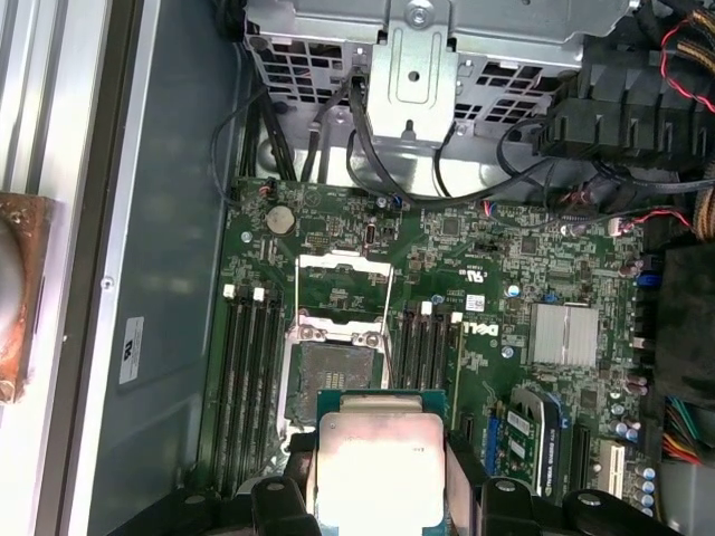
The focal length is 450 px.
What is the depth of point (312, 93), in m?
0.32
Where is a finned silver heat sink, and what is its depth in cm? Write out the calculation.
Position in the image: (564, 332)
Endpoints: (530, 333), (596, 337)
Size in the image = sqrt((596 - 530)**2 + (337 - 333)**2) = 66 px
Physical size ~ 4.5 cm
Depth = focal length * physical size / size in the image = 450 * 4.5 / 66 = 30.7 cm
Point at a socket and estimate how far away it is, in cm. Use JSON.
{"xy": [335, 357], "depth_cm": 31.2}
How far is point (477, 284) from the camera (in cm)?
32.0
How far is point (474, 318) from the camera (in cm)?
31.8
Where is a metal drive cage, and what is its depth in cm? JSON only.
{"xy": [413, 79], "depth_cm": 24.7}
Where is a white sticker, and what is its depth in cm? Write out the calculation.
Position in the image: (133, 350)
Endpoints: (127, 382), (135, 317)
Size in the image = sqrt((135 - 127)**2 + (382 - 317)**2) = 65 px
Physical size ~ 3.0 cm
Depth = focal length * physical size / size in the image = 450 * 3.0 / 65 = 20.8 cm
